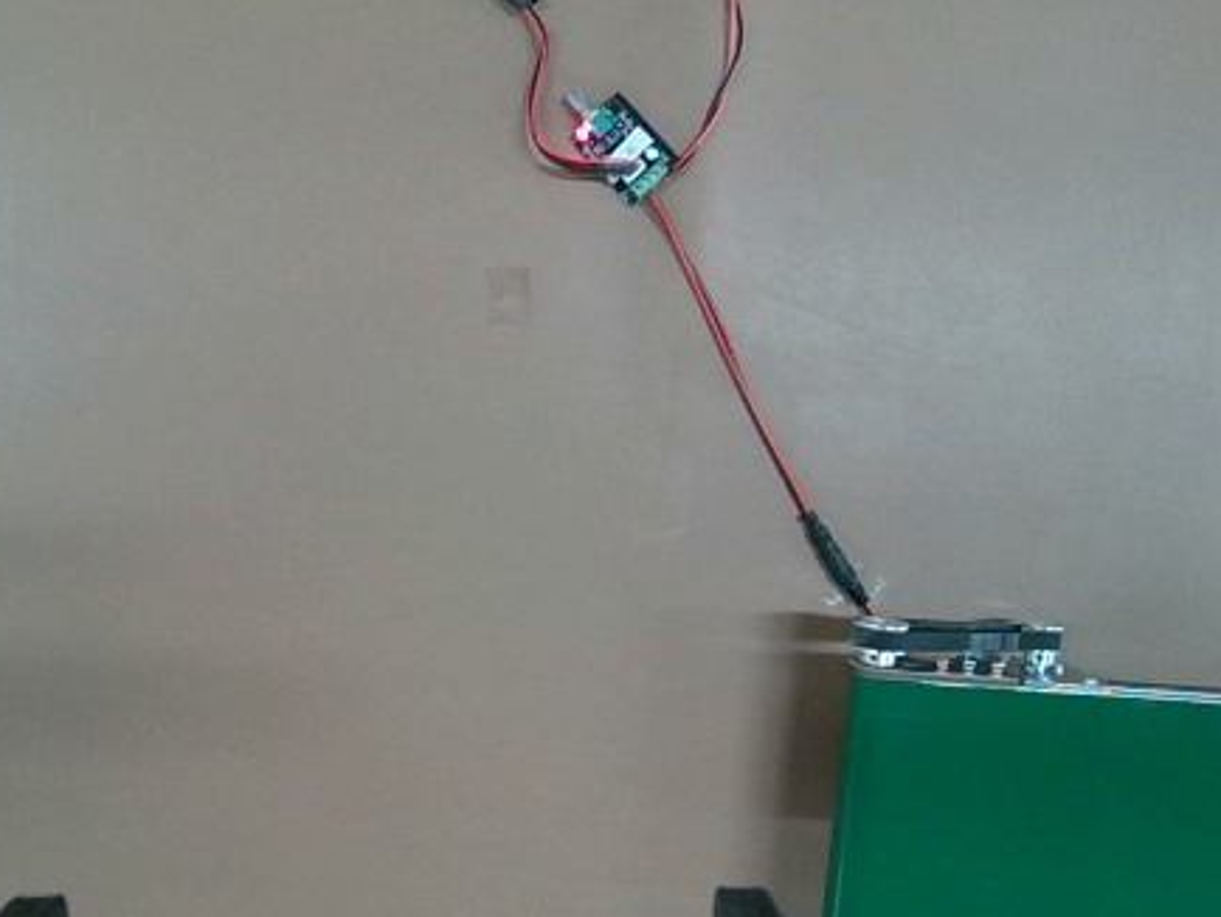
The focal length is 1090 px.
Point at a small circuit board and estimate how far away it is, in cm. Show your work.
Location: (611, 127)
Endpoints: (572, 94), (656, 184)
Apparent size = √((656 - 572)² + (184 - 94)²) = 123 px
Actual size ≈ 6.5 cm
Depth = focal length · actual size / apparent size = 1090 · 6.5 / 123 = 57.6 cm
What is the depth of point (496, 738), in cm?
60.6
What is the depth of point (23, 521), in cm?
58.4
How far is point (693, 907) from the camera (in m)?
0.620
